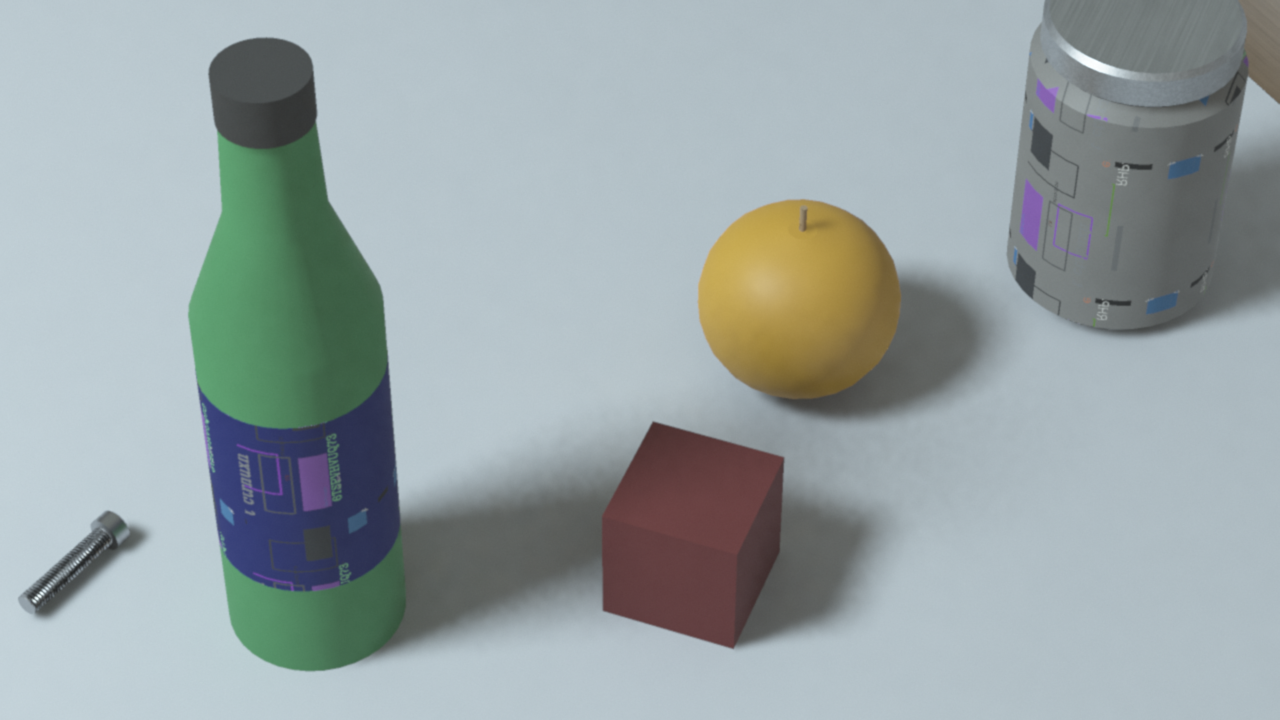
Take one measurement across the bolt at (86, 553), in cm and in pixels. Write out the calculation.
Actual size ≈ 4.6 cm
Opposite edges: (28, 612), (121, 518)
Size in pixels = √((121 − 28)² + (612 − 518)²) = 132 px
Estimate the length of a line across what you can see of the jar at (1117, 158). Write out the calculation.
Actual size ≈ 7.6 cm
Opposite edges: (1018, 147), (1230, 171)
Size in pixels = √((1230 − 1018)² + (171 − 147)²) = 213 px
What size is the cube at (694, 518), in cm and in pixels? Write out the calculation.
Actual size ≈ 6.6 cm
Opposite edges: (663, 628), (718, 439)
Size in pixels = √((718 − 663)² + (628 − 439)²) = 197 px
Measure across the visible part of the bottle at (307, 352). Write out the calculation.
Actual size ≈ 5.8 cm
Opposite edges: (194, 361), (386, 346)
Size in pixels = √((386 − 194)² + (361 − 346)²) = 193 px
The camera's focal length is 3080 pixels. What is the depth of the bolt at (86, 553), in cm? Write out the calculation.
Distance from the camera = focal length × actual size ÷ size in pixels = 3080 × 4.6 ÷ 132 = 107.3 cm
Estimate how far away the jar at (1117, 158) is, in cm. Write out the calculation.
Distance from the camera = focal length × actual size ÷ size in pixels = 3080 × 7.6 ÷ 213 = 109.9 cm
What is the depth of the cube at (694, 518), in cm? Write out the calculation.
Distance from the camera = focal length × actual size ÷ size in pixels = 3080 × 6.6 ÷ 197 = 103.2 cm
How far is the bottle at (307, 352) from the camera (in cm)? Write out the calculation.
Distance from the camera = focal length × actual size ÷ size in pixels = 3080 × 5.8 ÷ 193 = 92.6 cm
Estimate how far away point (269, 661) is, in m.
1.024
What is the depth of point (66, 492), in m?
1.080
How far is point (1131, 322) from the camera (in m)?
1.130
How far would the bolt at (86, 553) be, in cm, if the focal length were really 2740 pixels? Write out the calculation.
Distance from the camera = focal length × actual size ÷ size in pixels = 2740 × 4.6 ÷ 132 = 95.5 cm
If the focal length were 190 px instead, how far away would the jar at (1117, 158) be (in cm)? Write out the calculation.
Distance from the camera = focal length × actual size ÷ size in pixels = 190 × 7.6 ÷ 213 = 6.8 cm
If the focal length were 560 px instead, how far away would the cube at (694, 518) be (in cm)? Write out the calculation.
Distance from the camera = focal length × actual size ÷ size in pixels = 560 × 6.6 ÷ 197 = 18.8 cm
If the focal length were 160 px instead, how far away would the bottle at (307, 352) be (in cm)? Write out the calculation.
Distance from the camera = focal length × actual size ÷ size in pixels = 160 × 5.8 ÷ 193 = 4.8 cm
